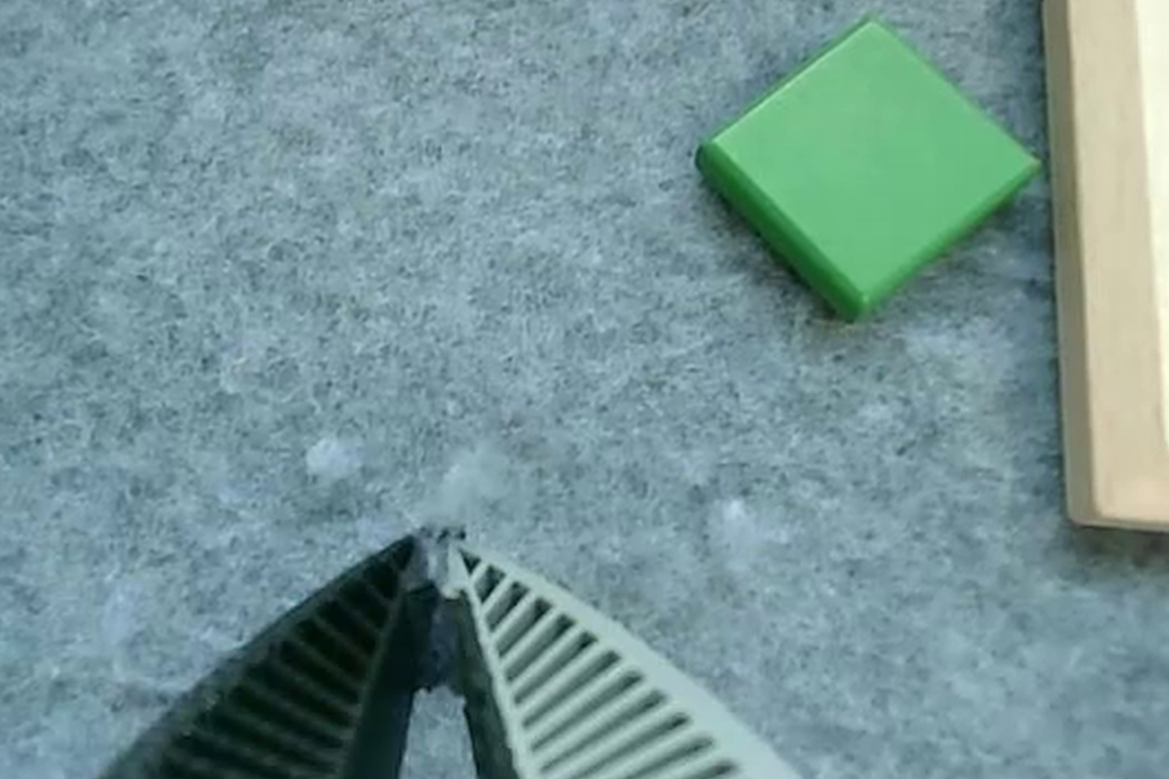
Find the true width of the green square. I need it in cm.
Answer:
3.5
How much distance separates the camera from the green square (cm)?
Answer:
14.7
